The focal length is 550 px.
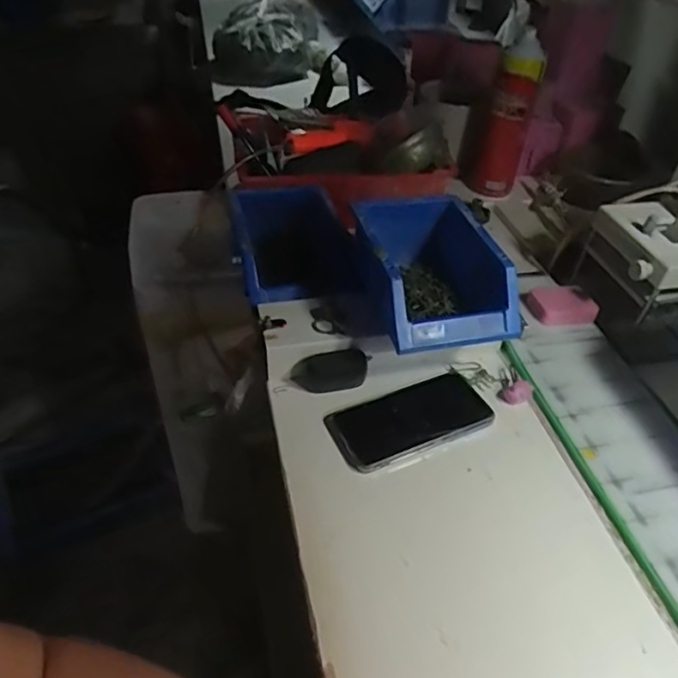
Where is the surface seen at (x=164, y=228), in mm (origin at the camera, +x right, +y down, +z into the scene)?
(-296, -186, 964)

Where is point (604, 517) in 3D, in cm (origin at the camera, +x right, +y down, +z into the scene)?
(22.8, 15.3, 45.7)

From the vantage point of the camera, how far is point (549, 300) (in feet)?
2.095

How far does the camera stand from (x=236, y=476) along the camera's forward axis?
61.0cm

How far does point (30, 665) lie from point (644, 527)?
449mm

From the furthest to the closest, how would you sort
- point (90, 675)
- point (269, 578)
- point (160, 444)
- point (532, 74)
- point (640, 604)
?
point (160, 444), point (269, 578), point (532, 74), point (640, 604), point (90, 675)

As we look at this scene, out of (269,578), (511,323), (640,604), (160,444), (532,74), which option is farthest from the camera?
(160,444)

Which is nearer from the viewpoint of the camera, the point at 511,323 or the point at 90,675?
the point at 90,675

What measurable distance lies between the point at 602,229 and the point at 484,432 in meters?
0.305

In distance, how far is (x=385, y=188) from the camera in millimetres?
734

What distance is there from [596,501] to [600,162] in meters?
0.709

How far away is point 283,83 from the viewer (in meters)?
1.307

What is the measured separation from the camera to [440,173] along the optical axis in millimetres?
755

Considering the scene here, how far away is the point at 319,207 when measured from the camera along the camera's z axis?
0.728m

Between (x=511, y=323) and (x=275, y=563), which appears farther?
(x=275, y=563)

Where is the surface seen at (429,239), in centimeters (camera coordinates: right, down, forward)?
(10.1, -10.9, 61.9)

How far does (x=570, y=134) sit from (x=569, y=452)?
60.4 cm

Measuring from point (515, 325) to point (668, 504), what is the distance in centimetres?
20.3

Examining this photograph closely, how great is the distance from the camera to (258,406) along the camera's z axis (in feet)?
1.915

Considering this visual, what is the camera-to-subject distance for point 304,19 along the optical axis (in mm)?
1388

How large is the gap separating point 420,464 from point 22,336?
1524 mm

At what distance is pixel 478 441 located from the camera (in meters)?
0.508

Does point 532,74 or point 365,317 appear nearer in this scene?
point 365,317
